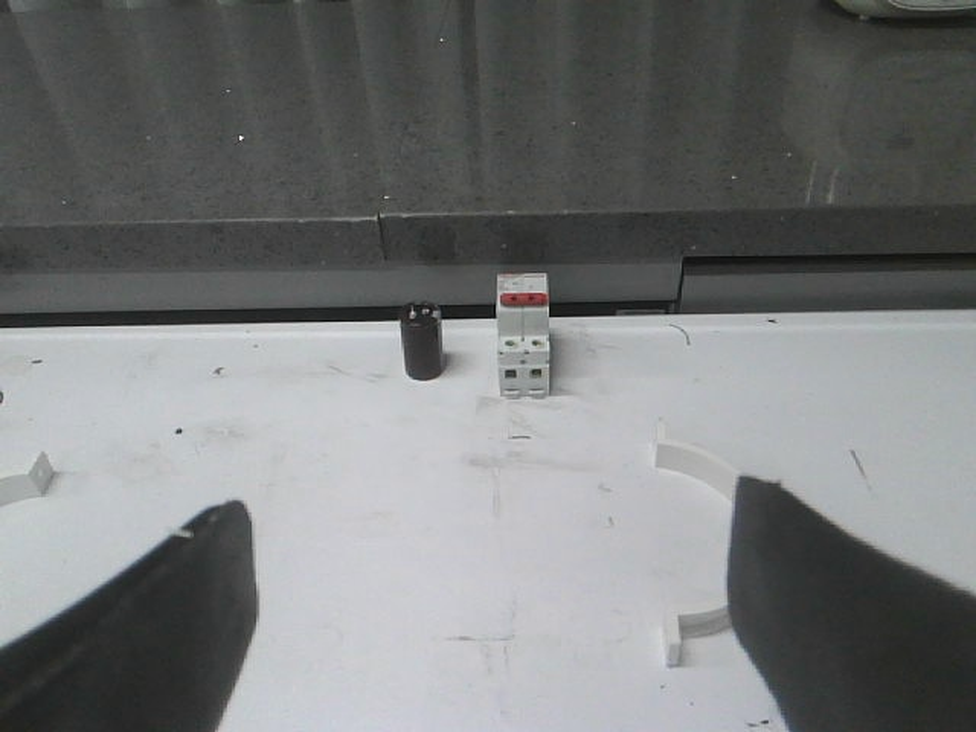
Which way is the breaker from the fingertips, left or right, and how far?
Right by 19 millimetres
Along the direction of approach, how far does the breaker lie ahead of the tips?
About 376 millimetres
